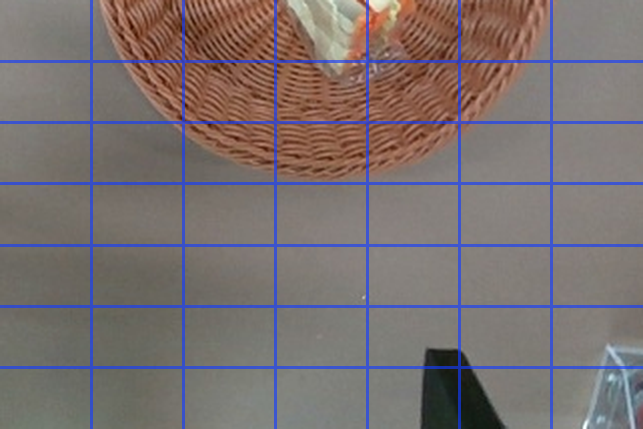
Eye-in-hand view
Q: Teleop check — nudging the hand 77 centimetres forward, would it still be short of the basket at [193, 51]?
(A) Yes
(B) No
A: (B) No
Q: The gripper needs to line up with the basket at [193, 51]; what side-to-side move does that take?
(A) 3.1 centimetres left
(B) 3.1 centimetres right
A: (A) 3.1 centimetres left
